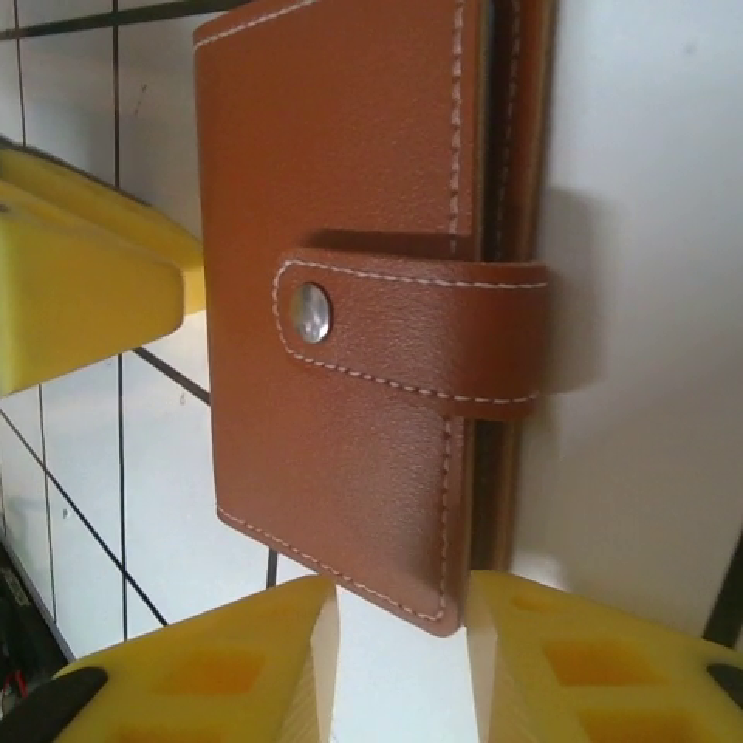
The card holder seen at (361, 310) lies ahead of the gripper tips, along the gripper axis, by 2.1 cm.
